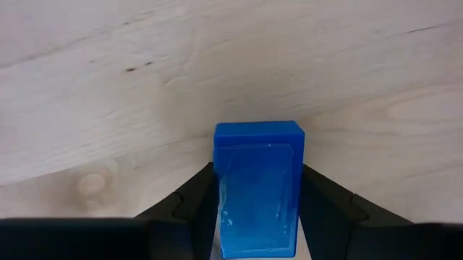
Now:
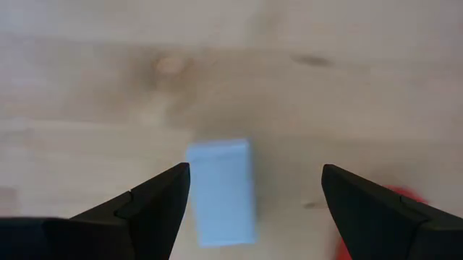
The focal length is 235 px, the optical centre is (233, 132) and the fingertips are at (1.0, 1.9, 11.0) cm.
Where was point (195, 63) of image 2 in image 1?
[115, 173]
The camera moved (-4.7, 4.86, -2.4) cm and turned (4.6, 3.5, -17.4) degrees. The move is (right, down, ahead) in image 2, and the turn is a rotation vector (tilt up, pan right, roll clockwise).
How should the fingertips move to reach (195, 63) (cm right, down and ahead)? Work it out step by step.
In image 1: (115, 173)
Lens distortion: small
Corrected for the turn = (115, 173) rotated by (-4.6, -3.5, 17.4) degrees = (85, 153)
Parallax in x = 85 − 195 = -110 px
Pixels from centre = 85 − 233 = -148 px
Depth = (focal length × move right − pixels from centre × move ahead) / parallax = (235 × (-4.7) − (-148) × (-2.4)) / (-110) = (-1104.5 − 355.2) / (-110) = -1459.7 / (-110) = 13.3 cm
Right of the camera = (x − centre x) × depth / focal length = (195 − 233) × 13.3 / 235 = -2.2 cm
Down from the camera = (y − centre y) × depth / focal length = (63 − 132) × 13.3 / 235 = -3.9 cm
From the fingertips = (right, down, depth) − fingertips = (-2.2, -3.9, 13.3) − (1.0, 1.9, 11.0) = (-3.2, -5.8, 2.3) cm
Between the fingers? no
